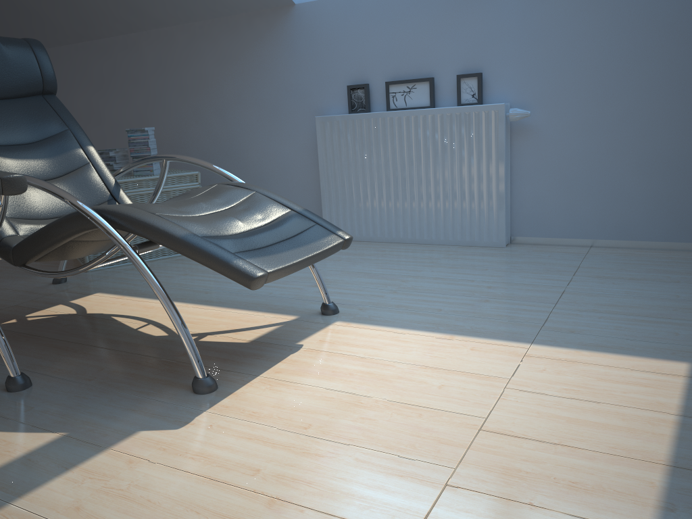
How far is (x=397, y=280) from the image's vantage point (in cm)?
288

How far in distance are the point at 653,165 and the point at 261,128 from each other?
2461 millimetres

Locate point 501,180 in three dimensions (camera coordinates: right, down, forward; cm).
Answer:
(86, -44, 333)

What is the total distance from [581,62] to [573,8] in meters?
0.27

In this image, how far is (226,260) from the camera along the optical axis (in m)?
1.77

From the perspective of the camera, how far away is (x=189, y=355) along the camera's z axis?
1.80 meters

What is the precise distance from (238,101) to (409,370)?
2.92 meters

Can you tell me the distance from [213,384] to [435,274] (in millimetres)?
1444

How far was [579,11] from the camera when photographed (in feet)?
10.1

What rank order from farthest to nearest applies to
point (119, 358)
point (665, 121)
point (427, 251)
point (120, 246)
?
point (427, 251), point (665, 121), point (119, 358), point (120, 246)

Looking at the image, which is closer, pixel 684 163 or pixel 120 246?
pixel 120 246

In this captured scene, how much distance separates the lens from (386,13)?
3550 millimetres

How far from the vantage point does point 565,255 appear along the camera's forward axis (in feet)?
10.4

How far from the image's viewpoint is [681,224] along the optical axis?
3.07m

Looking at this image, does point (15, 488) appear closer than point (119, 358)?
Yes

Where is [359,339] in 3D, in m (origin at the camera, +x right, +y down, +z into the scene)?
(0.05, 0.29, 2.15)

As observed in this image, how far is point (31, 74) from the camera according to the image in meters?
2.80

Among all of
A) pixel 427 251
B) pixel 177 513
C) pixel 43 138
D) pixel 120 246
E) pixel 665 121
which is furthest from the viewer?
pixel 427 251

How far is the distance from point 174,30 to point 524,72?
2.53 meters

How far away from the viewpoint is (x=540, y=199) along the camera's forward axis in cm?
337

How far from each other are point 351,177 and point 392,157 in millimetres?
310

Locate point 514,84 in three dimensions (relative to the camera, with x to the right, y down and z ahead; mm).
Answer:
(928, -961, 3297)

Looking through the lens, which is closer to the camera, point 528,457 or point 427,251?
point 528,457
